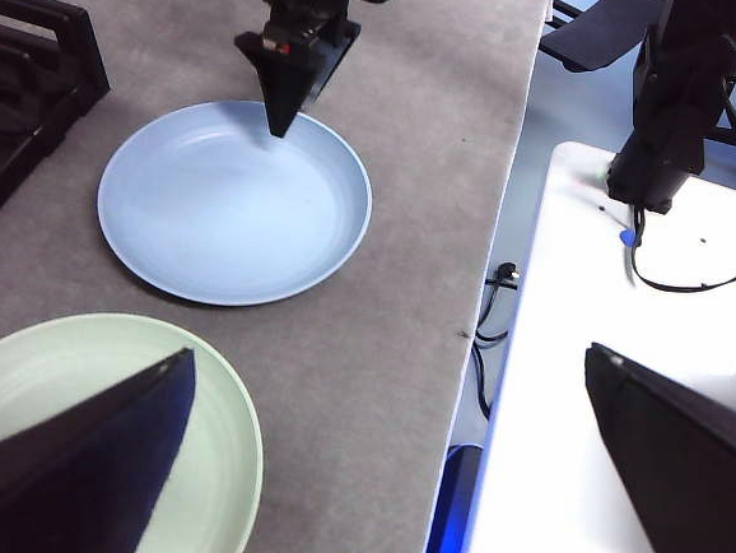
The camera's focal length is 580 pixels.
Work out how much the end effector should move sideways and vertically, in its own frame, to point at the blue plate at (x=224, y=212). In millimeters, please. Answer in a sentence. The in-plane displacement from the gripper axis to the blue plate at (x=224, y=212) amounts to 132mm left and 61mm down.
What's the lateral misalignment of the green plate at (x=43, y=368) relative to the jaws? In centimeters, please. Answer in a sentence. Laterally, the green plate at (x=43, y=368) lies away from the gripper tips by 21.3cm left.
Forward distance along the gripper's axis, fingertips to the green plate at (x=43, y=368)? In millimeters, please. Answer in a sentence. The green plate at (x=43, y=368) lies ahead of the gripper tips, along the gripper axis, by 193mm.
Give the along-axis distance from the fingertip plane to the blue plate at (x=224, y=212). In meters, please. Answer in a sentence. Along the tool axis, the blue plate at (x=224, y=212) sits beyond the tool tip by 0.322m.
